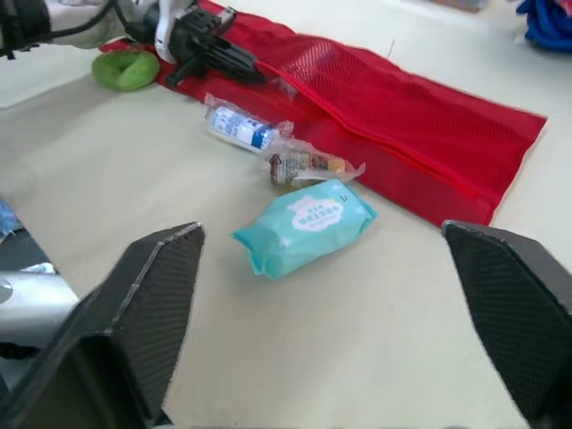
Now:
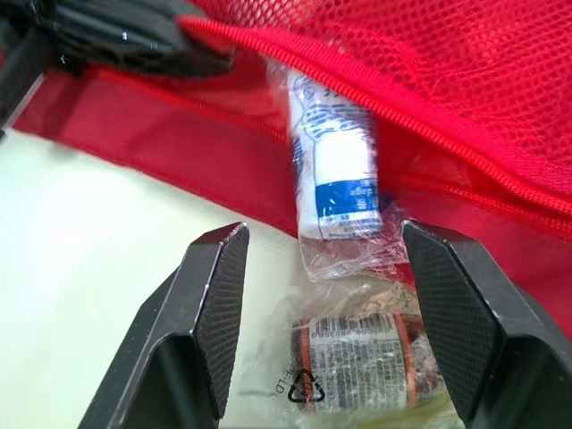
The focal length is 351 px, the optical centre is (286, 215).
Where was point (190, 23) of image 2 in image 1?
[258, 63]
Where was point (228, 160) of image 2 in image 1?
[260, 115]
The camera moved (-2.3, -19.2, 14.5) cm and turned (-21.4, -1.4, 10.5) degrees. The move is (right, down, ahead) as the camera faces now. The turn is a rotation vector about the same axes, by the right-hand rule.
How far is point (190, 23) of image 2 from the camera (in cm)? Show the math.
In image 1: (258, 63)
Lens distortion: small
With the camera's turn undone = (258, 63) rotated by (21.4, 1.4, -10.5) degrees = (211, -122)
Disparity in y = -122 - 23 = -145 px
Pixels from centre = -122 - 215 = -337 px
Depth = (focal length × move down - pixels from centre × move ahead) / disparity = (351 × (-19.2) - (-337) × 14.5) / (-145) = (-6739.2 - (-4886.5)) / (-145) = -1852.7 / (-145) = 12.8 cm
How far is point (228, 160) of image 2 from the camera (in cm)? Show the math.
In image 1: (260, 115)
Lens distortion: small
With the camera's turn undone = (260, 115) rotated by (21.4, 1.4, -10.5) degrees = (229, -43)
Disparity in y = -43 - 160 = -203 px
Pixels from centre = -43 - 215 = -258 px
Depth = (focal length × move down - pixels from centre × move ahead) / disparity = (351 × (-19.2) - (-258) × 14.5) / (-203) = (-6739.2 - (-3741)) / (-203) = -2998.2 / (-203) = 14.8 cm
